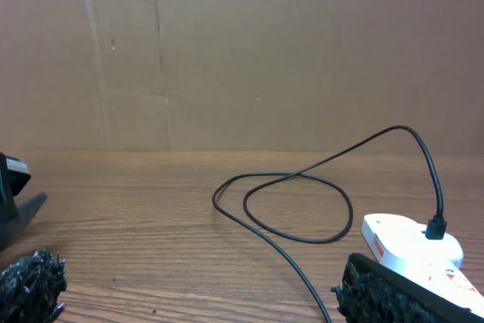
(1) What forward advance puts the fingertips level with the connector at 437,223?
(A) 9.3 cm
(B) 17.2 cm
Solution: (B) 17.2 cm
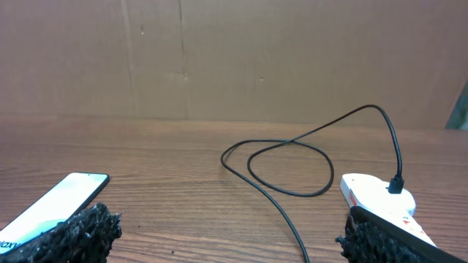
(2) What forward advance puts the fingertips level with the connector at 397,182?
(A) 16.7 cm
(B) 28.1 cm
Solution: (A) 16.7 cm
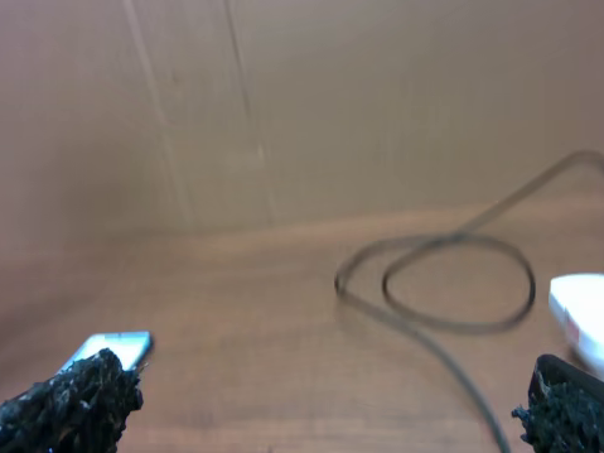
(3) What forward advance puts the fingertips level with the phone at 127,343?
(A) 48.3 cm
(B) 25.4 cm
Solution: (B) 25.4 cm
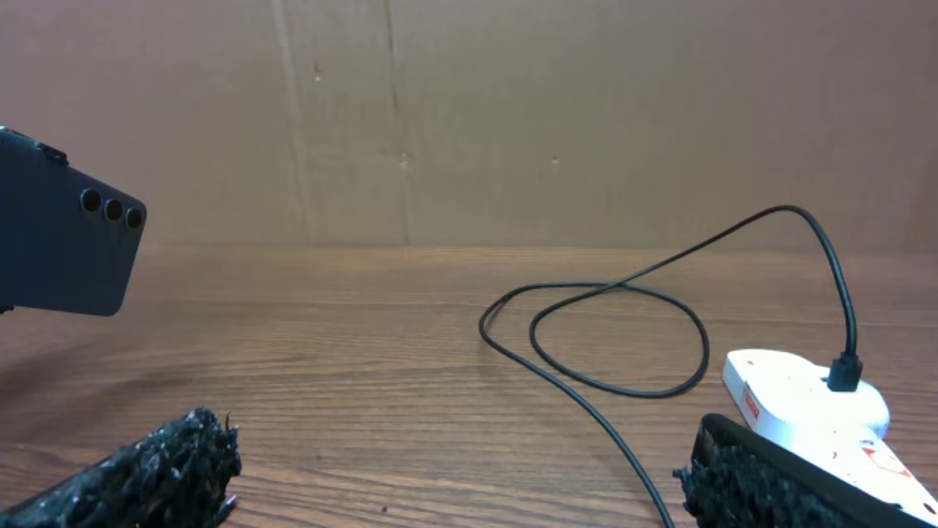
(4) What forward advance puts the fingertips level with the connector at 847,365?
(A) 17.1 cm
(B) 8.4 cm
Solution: (A) 17.1 cm
